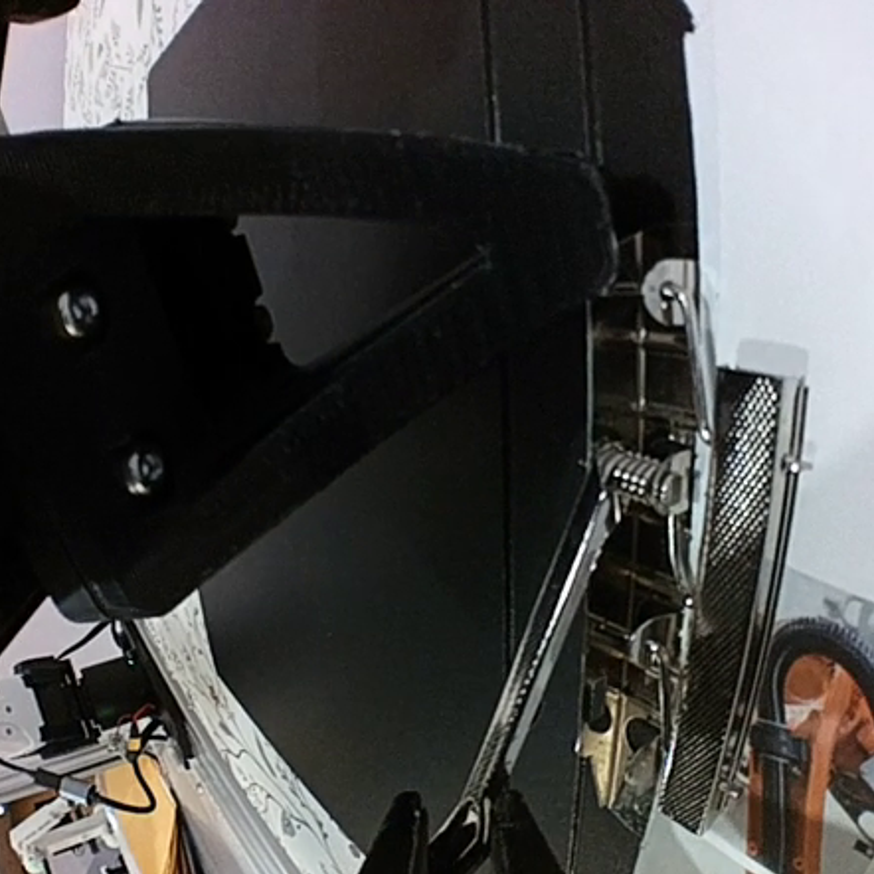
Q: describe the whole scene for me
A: a black gripper is reaching in over a large black flat object, with a shiny metal mechanism that has a spring and a long lever along its right side. on the lower left there are cables and some equipment, and on the lower right there's an orange part with a black tire-like ring. the background on the right is mostly pale and plain.
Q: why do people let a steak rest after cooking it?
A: resting helps the meat hold onto its juices when you cut it.
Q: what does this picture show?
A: it's a close-up of a black gripper by a metal lever and spring mechanism attached to a big black flat object.
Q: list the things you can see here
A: black gripper parts, black binder or case, metal clip mechanism with a spring, cables, orange and black wheeled thing
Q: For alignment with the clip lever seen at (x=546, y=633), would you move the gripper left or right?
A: right
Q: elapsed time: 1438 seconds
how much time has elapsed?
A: 1438 seconds have elapsed.
